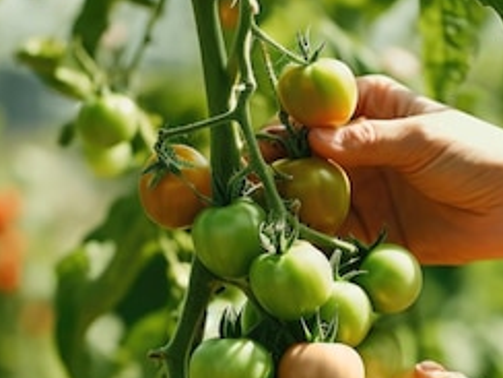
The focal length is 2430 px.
Prompt: Let's figure out how wide the unripe green tomato at 227,238 is.
Response: 0.05 m.

